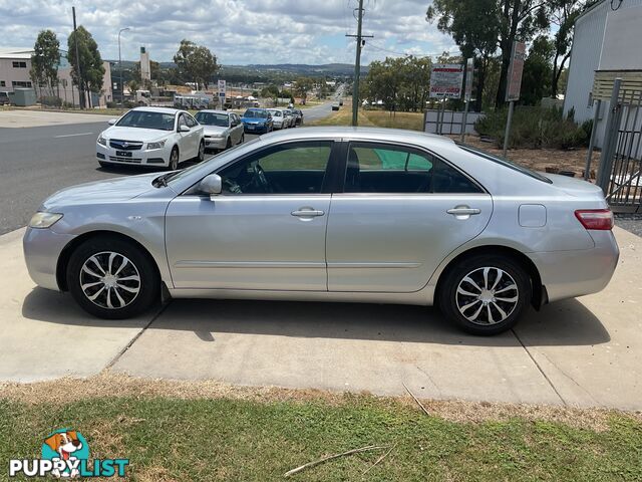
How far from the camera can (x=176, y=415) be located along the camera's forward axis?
123 inches

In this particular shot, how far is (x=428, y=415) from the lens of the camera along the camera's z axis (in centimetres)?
324

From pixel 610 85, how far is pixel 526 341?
15.5 m

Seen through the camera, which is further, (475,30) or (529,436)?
(475,30)

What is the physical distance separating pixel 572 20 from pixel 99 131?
2837cm

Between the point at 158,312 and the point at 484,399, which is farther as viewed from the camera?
the point at 158,312

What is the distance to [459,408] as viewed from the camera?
11.0ft

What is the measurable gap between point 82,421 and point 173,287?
1.51 meters

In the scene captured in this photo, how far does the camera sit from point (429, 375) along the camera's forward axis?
3781 mm

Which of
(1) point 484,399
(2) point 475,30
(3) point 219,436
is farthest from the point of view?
(2) point 475,30

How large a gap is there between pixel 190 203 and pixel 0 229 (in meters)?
4.37

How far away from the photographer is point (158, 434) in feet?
9.66

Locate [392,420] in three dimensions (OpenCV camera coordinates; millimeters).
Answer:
(409, 1020, 3154)

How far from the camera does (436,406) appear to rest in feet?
11.0

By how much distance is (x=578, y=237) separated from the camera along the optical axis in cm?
418

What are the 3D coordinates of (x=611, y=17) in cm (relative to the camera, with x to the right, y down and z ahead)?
(880, -676, 1677)

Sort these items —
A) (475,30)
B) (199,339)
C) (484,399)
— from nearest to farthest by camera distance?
(484,399), (199,339), (475,30)

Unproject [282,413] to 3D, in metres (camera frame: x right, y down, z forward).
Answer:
(-0.22, 0.99, 3.18)

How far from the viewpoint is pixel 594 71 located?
64.9 ft

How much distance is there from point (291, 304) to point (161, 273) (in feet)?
3.99

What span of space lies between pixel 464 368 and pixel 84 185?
3588 millimetres

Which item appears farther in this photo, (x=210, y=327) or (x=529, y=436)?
(x=210, y=327)

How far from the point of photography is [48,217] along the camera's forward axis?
4.42 metres
